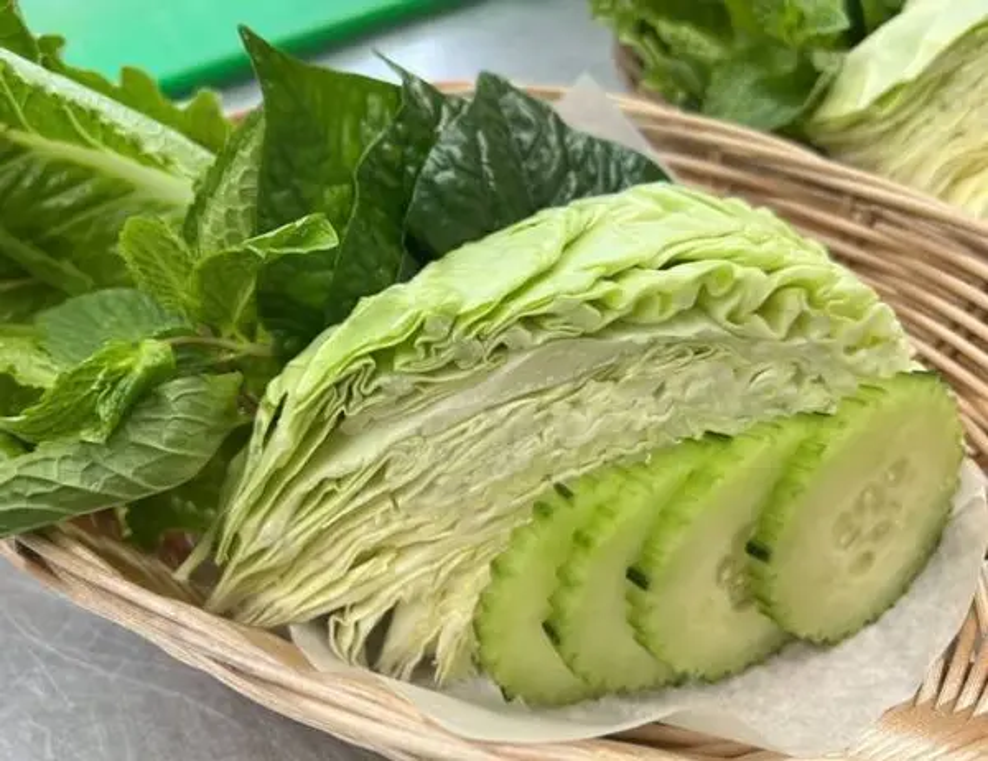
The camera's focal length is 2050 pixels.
Tell which of the cabbage wedge located at <521, 406> and the cucumber slice with seeds located at <860, 508> is physically bigger.
(1) the cabbage wedge
(2) the cucumber slice with seeds
Answer: (1) the cabbage wedge
How far from the cucumber slice with seeds located at <860, 508> is the cabbage wedge located at <521, 406>?
(1) 6.8 centimetres
(2) 3.5 centimetres
Answer: (1) 6.8 centimetres
What's the distance from my viewpoint to the cucumber slice with seeds located at <860, 508>?
(1) 23.4 centimetres
(2) 63.9 centimetres
(3) 38.6 centimetres
Answer: (3) 38.6 centimetres
What depth would a depth sensor at the camera report for the cabbage wedge located at <521, 406>?
(1) 20.6 centimetres
(2) 37.3 centimetres
(3) 11.3 centimetres
Answer: (2) 37.3 centimetres
